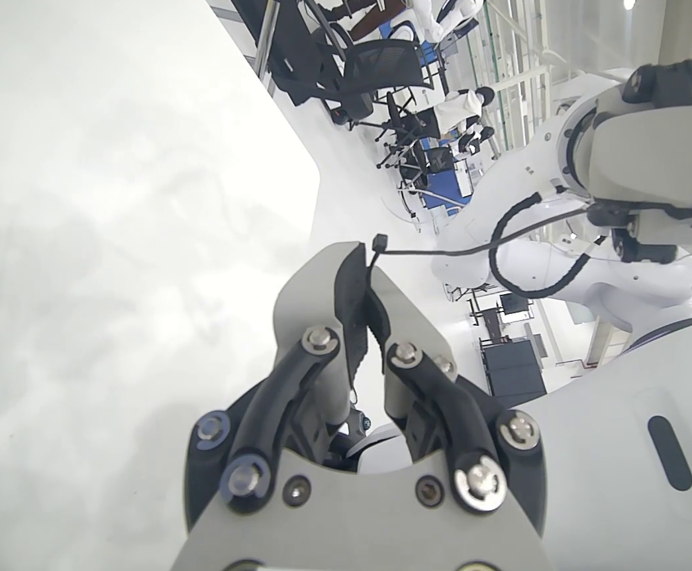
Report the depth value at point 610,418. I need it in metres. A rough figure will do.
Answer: 0.33 metres, roughly.
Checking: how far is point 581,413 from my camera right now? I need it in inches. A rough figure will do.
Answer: Looks like 14 inches.
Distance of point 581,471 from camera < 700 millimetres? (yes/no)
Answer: Yes.
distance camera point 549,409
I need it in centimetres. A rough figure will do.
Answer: I'd estimate 40 centimetres.
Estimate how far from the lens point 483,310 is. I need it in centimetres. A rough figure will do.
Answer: 644 centimetres or so.
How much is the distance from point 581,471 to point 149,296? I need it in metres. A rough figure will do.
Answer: Roughly 0.47 metres.
